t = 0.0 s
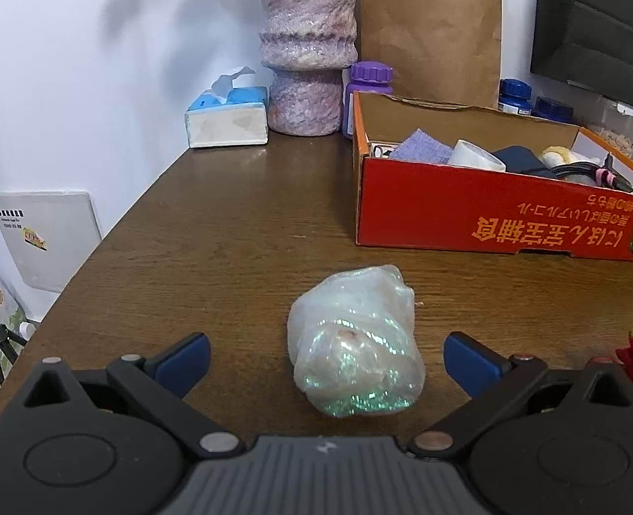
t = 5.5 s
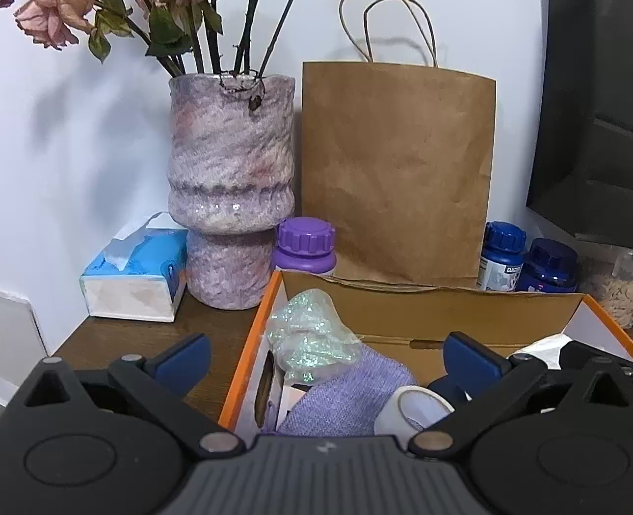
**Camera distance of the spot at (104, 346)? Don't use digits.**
thirty-one centimetres

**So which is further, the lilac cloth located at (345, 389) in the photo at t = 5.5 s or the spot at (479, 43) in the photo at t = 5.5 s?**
the spot at (479, 43) in the photo at t = 5.5 s

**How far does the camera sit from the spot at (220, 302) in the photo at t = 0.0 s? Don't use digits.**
twenty-two centimetres

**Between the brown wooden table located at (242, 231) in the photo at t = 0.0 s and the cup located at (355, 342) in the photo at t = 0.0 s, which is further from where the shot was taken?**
the brown wooden table

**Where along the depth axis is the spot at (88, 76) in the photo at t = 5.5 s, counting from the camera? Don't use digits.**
forty centimetres

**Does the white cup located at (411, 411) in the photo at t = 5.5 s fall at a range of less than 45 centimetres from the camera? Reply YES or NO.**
YES

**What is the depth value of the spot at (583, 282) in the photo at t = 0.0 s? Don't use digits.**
twenty-four centimetres

